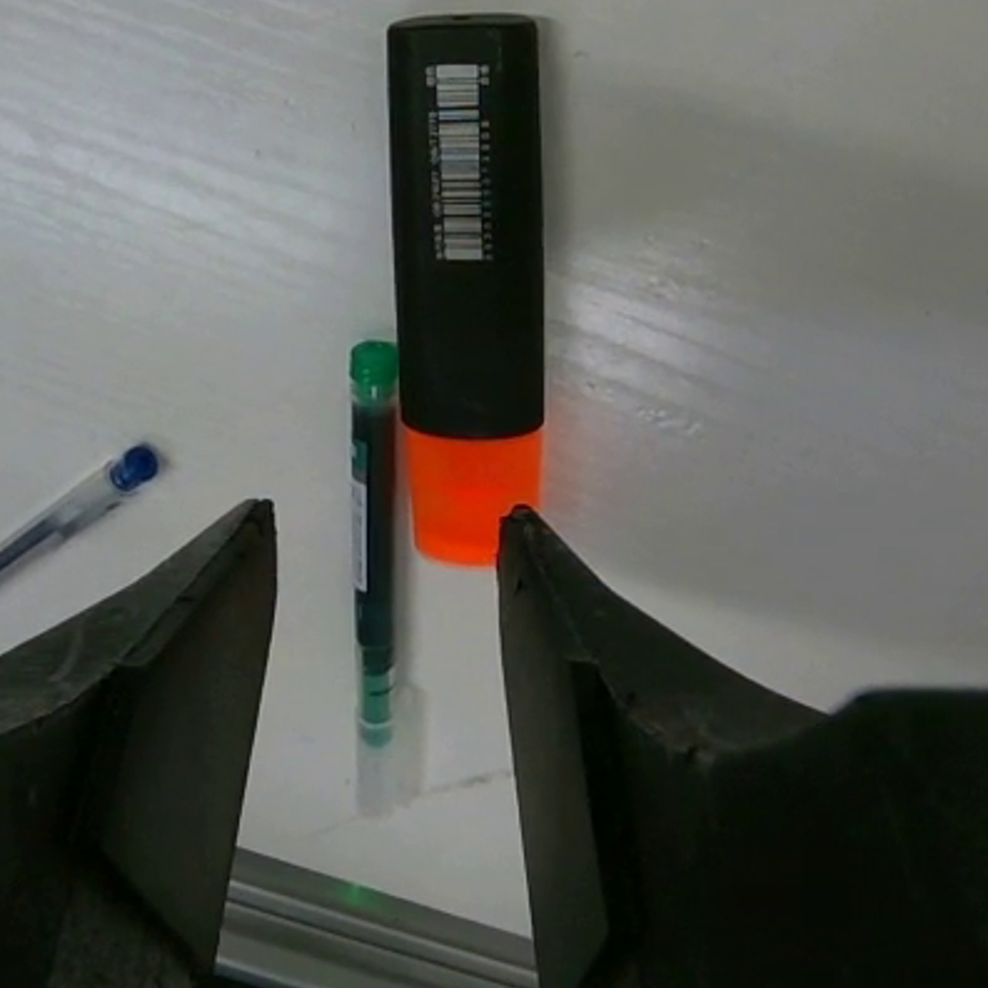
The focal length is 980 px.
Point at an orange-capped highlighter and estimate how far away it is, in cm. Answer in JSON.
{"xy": [462, 71], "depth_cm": 15.1}
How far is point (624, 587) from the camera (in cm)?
21.6
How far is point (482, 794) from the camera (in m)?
0.263
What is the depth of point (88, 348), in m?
0.205
